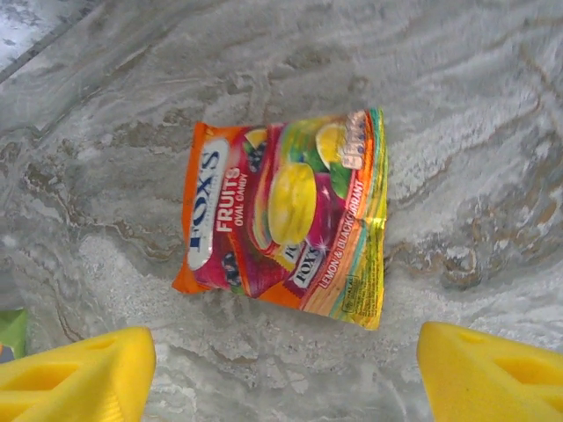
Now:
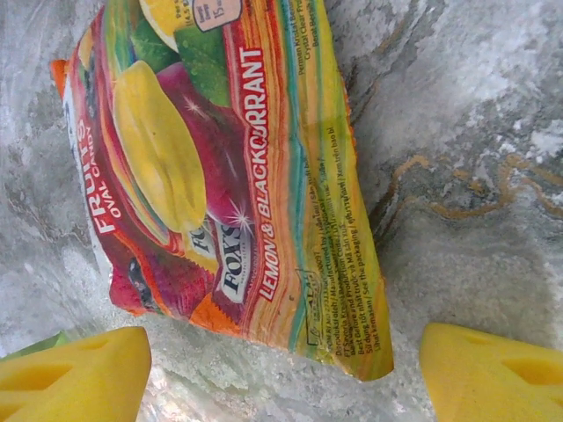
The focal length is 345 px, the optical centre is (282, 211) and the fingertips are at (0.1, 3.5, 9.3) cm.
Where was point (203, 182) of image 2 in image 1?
[311, 224]
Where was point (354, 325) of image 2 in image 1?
[368, 303]
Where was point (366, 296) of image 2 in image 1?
[376, 292]
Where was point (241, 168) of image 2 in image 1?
[335, 224]
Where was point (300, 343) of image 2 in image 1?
[338, 310]
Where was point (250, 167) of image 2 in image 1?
[341, 225]
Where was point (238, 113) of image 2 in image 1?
[346, 203]
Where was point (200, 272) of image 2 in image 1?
[280, 268]
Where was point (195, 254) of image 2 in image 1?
[282, 258]
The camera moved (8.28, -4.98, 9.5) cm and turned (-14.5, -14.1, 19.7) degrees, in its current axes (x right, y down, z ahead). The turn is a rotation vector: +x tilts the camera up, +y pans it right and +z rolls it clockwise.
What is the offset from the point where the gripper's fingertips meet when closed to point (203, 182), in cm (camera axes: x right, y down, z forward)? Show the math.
In image 1: (311, 224)
Lens distortion: small
With the camera's turn undone = (311, 224) rotated by (14.5, 14.1, -19.7) degrees = (388, 108)
Shift in x = 388 − 203 = 185 px
Pixels from centre = 388 − 282 = 106 px
Depth = (focal length × move right − pixels from centre × move ahead) ÷ shift = (345 × 8.28 − 106 × 9.5) ÷ 185 = (2856.6 − 1007) ÷ 185 = 1849.6 ÷ 185 = 10.0 cm
Right of the camera = (x − centre x) × depth ÷ focal length = (203 − 282) × 10.0 ÷ 345 = -2.3 cm
Down from the camera = (y − centre y) × depth ÷ focal length = (182 − 211) × 10.0 ÷ 345 = -0.8 cm
Offset = (right, down, depth) − fingertips = (-2.3, -0.8, 10.0) − (0.1, 3.5, 9.3) = (-2.4, -4.3, 0.7) cm
Between the fingers? no
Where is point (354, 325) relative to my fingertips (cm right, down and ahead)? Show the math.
In image 1: (368, 303)
Lens distortion: small
With the camera's turn undone = (368, 303) rotated by (14.5, 14.1, -19.7) degrees = (475, 168)
Shift in y = 168 − 325 = -157 px
Pixels from centre = 168 − 211 = -43 px
Depth = (focal length × move down − pixels from centre × move ahead) ÷ shift = (345 × (-4.98) − (-43) × 9.5) ÷ (-157) = (-1718.1 − (-408.5)) ÷ (-157) = -1309.6 ÷ (-157) = 8.3 cm
Right of the camera = (x − centre x) × depth ÷ focal length = (354 − 282) × 8.3 ÷ 345 = 1.7 cm
Down from the camera = (y − centre y) × depth ÷ focal length = (325 − 211) × 8.3 ÷ 345 = 2.7 cm
Offset = (right, down, depth) − fingertips = (1.7, 2.7, 8.3) − (0.1, 3.5, 9.3) = (1.6, -0.8, -1.0) cm
Between the fingers? maybe
